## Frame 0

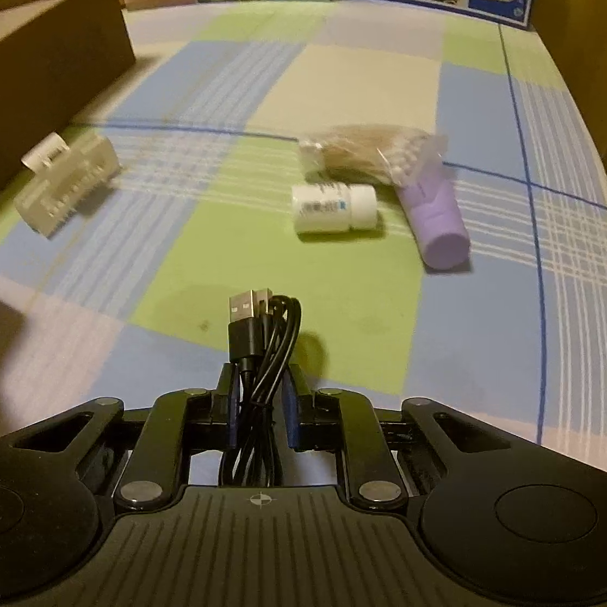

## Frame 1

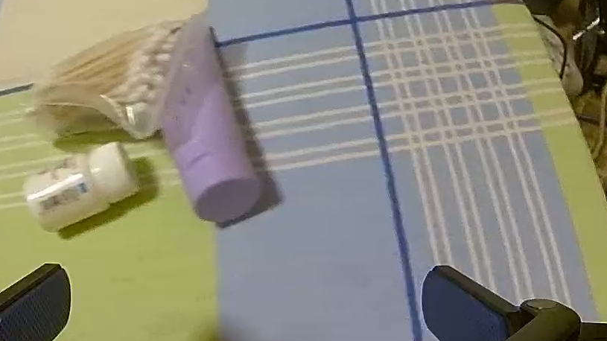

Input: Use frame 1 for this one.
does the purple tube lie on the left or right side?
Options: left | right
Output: left
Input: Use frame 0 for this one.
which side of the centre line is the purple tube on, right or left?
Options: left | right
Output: right
